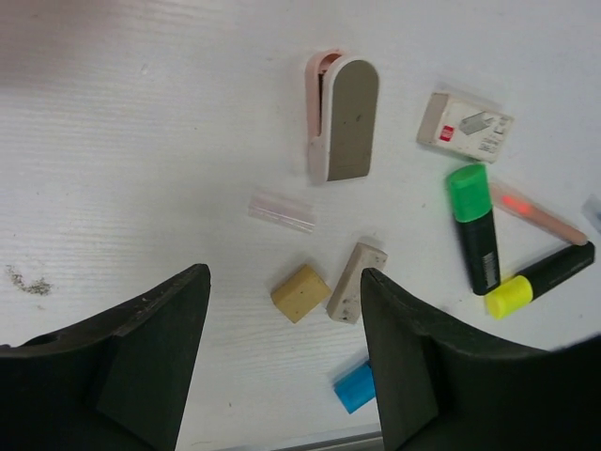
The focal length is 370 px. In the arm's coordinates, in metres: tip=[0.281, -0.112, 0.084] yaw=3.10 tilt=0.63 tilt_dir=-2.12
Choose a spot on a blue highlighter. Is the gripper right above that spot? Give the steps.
Blue highlighter: at (355, 385)
Spot straight below the gripper: (246, 221)
Error right in the picture ≈ 0.075 m
Error up in the picture ≈ -0.132 m
Picture right, in the arm's axes = (cos(yaw), sin(yaw)) = (cos(3.10), sin(3.10)) = (-0.999, 0.042)
Picture up, in the arm's axes = (-sin(yaw), cos(yaw)) = (-0.042, -0.999)
Move = error right · picture right + error up · picture up = 0.075 · (-0.999, 0.042) + (-0.132) · (-0.042, -0.999) = (-0.069, 0.135) m
New position = tip + move = (0.281, -0.112) + (-0.069, 0.135) = (0.212, 0.023) m
Length of the move = √((-0.069)² + 0.135²) = 0.152 m
Lined up (within 0.02 m)? 0.152 ≥ 0.02, so no
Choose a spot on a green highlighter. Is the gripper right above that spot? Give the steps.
Green highlighter: at (474, 226)
Spot straight below the gripper: (246, 221)
Error right in the picture ≈ 0.152 m
Error up in the picture ≈ -0.013 m
Picture right, in the arm's axes = (cos(yaw), sin(yaw)) = (cos(3.10), sin(3.10)) = (-0.999, 0.042)
Picture up, in the arm's axes = (-sin(yaw), cos(yaw)) = (-0.042, -0.999)
Move = error right · picture right + error up · picture up = 0.152 · (-0.999, 0.042) + (-0.013) · (-0.042, -0.999) = (-0.151, 0.019) m
New position = tip + move = (0.281, -0.112) + (-0.151, 0.019) = (0.130, -0.093) m
Length of the move = √((-0.151)² + 0.019²) = 0.152 m
Lined up (within 0.02 m)? 0.152 ≥ 0.02, so no
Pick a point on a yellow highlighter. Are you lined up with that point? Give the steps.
Yellow highlighter: at (541, 279)
Spot straight below the gripper: (246, 221)
Error right in the picture ≈ 0.231 m
Error up in the picture ≈ -0.065 m
Picture right, in the arm's axes = (cos(yaw), sin(yaw)) = (cos(3.10), sin(3.10)) = (-0.999, 0.042)
Picture up, in the arm's axes = (-sin(yaw), cos(yaw)) = (-0.042, -0.999)
Move = error right · picture right + error up · picture up = 0.231 · (-0.999, 0.042) + (-0.065) · (-0.042, -0.999) = (-0.228, 0.075) m
New position = tip + move = (0.281, -0.112) + (-0.228, 0.075) = (0.053, -0.037) m
Length of the move = √((-0.228)² + 0.075²) = 0.240 m
Lined up (within 0.02 m)? 0.240 ≥ 0.02, so no
